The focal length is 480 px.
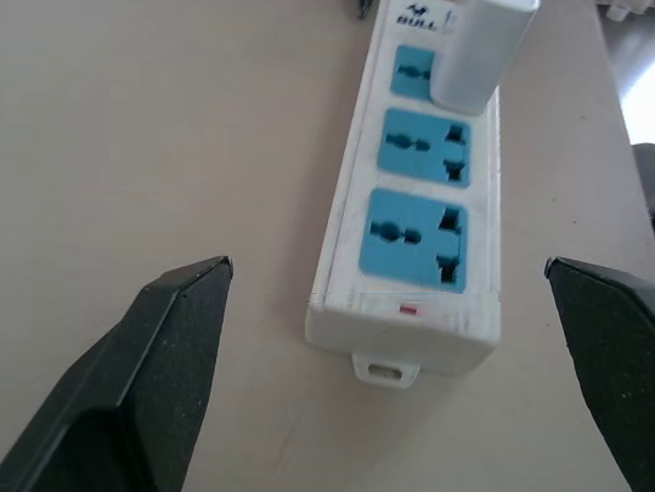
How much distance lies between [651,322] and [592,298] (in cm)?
1.5

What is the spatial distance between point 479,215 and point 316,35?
0.496 ft

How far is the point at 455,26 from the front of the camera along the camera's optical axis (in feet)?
0.522

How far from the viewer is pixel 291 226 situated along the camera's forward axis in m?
0.189

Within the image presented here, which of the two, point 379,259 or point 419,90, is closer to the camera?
point 379,259

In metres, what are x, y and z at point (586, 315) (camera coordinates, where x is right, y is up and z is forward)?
(0.047, -0.013, 0.085)

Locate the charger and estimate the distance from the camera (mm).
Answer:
[486, 30], 148 mm

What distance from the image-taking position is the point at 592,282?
0.271 feet

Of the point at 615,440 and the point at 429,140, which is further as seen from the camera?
the point at 429,140

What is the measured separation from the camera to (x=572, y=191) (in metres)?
0.211

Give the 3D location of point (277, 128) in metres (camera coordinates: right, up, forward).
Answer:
(-0.022, 0.053, 0.215)

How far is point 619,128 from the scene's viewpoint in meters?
0.234

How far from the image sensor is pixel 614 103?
0.801 feet

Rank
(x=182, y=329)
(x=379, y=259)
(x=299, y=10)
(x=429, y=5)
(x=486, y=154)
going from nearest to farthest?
(x=182, y=329) → (x=379, y=259) → (x=486, y=154) → (x=429, y=5) → (x=299, y=10)

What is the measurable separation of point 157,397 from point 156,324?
10 millimetres

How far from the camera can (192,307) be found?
0.268 feet

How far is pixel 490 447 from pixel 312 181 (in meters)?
0.119

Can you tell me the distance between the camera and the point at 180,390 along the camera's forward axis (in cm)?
7.5
